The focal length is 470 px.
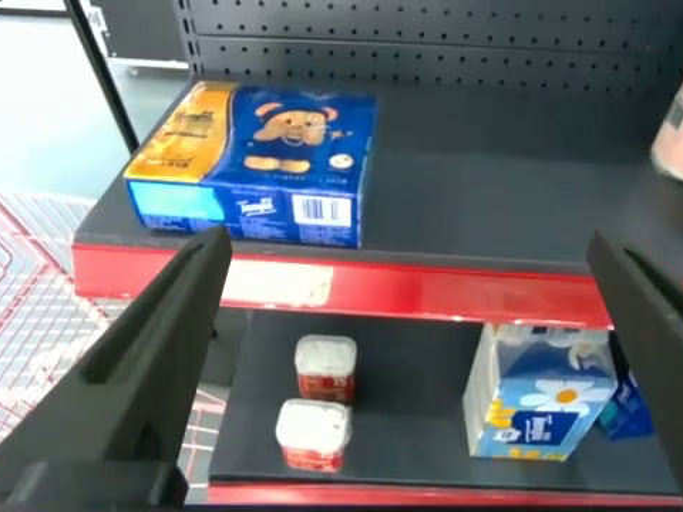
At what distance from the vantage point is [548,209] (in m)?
0.37

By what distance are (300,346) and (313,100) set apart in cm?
39.5

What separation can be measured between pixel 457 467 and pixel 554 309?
15.84 inches

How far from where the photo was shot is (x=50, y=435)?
72mm

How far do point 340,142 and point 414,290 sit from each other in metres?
0.12

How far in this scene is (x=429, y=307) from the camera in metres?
0.33

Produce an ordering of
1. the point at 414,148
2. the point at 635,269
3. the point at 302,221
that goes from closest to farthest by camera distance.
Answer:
1. the point at 635,269
2. the point at 302,221
3. the point at 414,148

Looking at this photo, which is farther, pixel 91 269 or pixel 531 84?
pixel 531 84

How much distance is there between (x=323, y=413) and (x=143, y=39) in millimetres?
2467

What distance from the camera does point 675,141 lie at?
1.314ft

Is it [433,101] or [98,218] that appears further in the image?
[433,101]

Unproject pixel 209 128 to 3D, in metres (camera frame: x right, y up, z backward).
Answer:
(-0.097, 0.095, -0.360)

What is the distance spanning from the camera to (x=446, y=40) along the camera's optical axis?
51.6 cm

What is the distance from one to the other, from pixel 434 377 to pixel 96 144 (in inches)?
84.05

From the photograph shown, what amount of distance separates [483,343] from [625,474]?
0.947ft

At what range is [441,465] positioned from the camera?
638 mm

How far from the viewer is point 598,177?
407 mm

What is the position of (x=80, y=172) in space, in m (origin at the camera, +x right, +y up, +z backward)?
(-1.129, 0.360, -2.136)

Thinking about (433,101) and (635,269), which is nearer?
(635,269)

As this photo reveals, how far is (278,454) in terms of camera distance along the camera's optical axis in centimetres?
66.1

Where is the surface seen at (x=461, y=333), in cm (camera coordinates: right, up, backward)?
(20.5, -13.3, -78.8)

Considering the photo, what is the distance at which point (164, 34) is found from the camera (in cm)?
244.1

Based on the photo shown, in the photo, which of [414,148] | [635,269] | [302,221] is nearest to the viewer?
[635,269]
